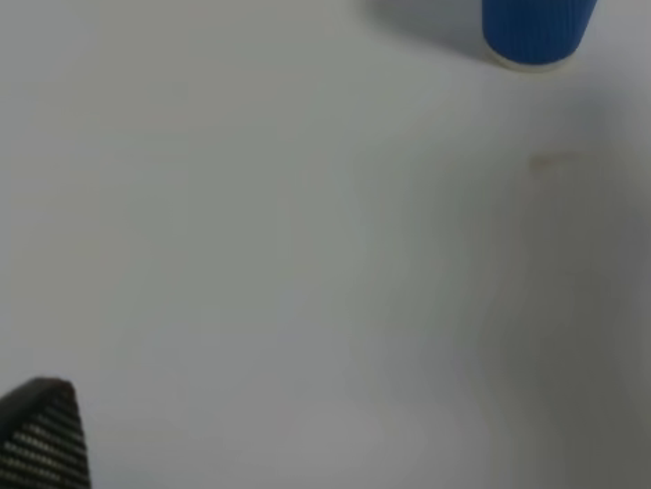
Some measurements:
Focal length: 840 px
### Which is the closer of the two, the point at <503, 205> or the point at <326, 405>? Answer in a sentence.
Comparing the point at <503, 205> and the point at <326, 405>, the smaller distance from the camera belongs to the point at <326, 405>.

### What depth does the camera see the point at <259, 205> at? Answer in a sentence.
The point at <259, 205> lies at roughly 43.9 cm from the camera.

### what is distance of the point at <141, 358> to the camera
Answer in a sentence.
Looking through the camera, the point at <141, 358> is about 38.8 cm away.

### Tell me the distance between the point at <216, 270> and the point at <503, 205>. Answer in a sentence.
The direct distance between the point at <216, 270> and the point at <503, 205> works out to 14.8 cm.

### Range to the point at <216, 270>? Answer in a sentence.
From the lens, the point at <216, 270> is about 41.7 cm away.

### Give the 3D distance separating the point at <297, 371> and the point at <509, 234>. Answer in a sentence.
The distance of the point at <297, 371> from the point at <509, 234> is about 12.7 cm.

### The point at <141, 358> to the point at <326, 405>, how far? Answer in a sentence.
A string stretched from the point at <141, 358> to the point at <326, 405> would measure 8.8 cm.

